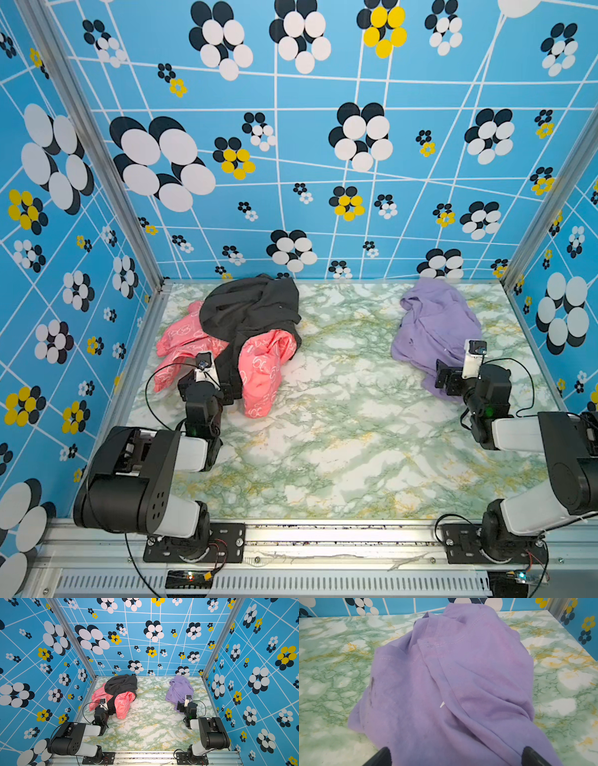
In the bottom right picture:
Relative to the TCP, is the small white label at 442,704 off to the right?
no
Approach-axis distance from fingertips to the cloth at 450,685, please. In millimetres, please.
68 millimetres
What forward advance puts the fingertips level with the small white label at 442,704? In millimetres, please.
53 millimetres
